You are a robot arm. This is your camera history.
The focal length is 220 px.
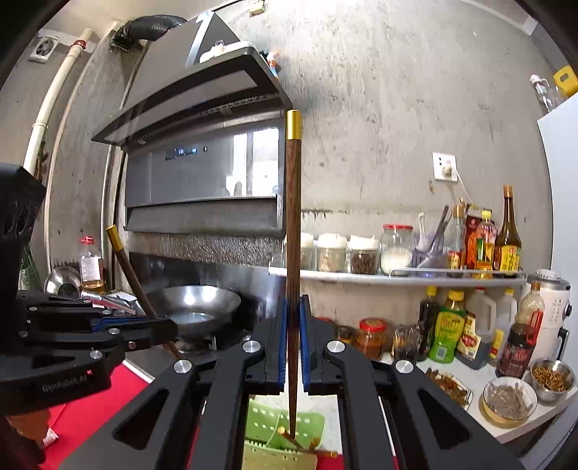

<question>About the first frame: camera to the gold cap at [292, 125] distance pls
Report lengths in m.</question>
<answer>0.096m.</answer>
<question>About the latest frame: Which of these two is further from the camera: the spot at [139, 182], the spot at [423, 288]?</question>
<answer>The spot at [139, 182].</answer>
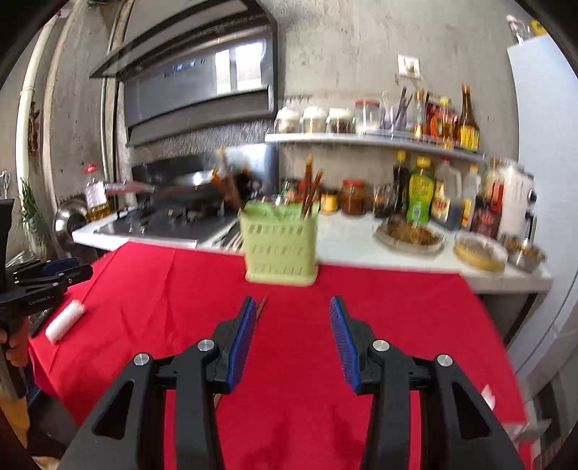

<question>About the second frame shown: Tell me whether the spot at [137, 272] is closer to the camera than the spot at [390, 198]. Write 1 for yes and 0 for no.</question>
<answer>1</answer>
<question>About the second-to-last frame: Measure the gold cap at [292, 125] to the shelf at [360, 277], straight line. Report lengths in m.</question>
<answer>0.494m.</answer>
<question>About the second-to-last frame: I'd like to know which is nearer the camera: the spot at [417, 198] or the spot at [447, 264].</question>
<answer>The spot at [447, 264].</answer>
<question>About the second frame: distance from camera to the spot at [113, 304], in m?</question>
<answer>0.343m.</answer>
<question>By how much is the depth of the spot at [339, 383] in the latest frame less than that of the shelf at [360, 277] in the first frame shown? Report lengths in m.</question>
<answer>0.309m.</answer>
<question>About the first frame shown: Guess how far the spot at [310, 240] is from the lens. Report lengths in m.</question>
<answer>0.616m.</answer>
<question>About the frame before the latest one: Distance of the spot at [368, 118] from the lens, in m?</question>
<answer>0.615m.</answer>
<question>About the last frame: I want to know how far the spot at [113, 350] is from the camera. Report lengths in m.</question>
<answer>0.242m.</answer>
